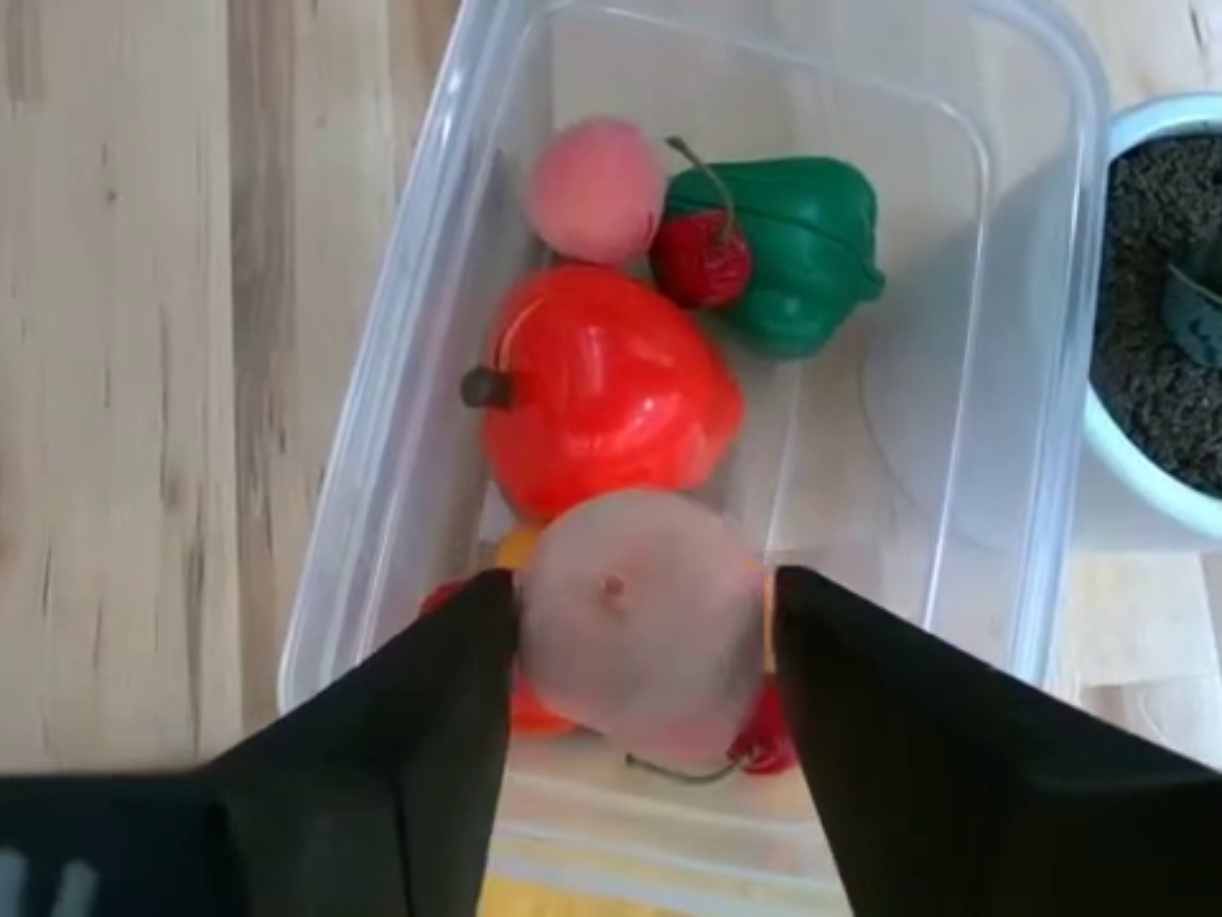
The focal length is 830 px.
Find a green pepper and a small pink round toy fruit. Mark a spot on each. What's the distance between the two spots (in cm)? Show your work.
Green pepper: at (805, 199), depth ≈ 19.1 cm
Small pink round toy fruit: at (596, 187), depth ≈ 17.3 cm
Difference across the image ≈ 4.9 cm
Depth difference = 19.1 - 17.3 = 1.8 cm
Straight-line distance = sqrt(difference across the image^2 + depth difference^2) = sqrt(4.9^2 + 1.8^2) = 5.2 cm
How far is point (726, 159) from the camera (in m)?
0.215
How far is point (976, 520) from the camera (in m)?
0.215
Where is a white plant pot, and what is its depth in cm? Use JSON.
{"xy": [1139, 510], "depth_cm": 16.4}
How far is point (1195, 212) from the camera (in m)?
0.169
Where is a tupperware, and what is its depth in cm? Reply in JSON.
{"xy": [892, 482], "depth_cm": 22.9}
